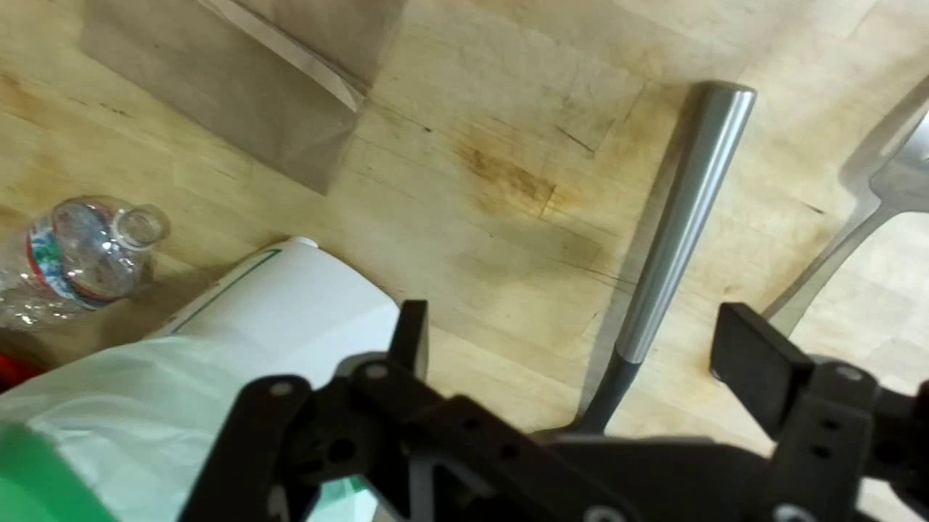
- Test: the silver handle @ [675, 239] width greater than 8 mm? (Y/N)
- Y
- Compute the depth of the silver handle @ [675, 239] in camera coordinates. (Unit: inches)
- 10.6 in
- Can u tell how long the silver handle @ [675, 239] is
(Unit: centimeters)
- 16.0 cm
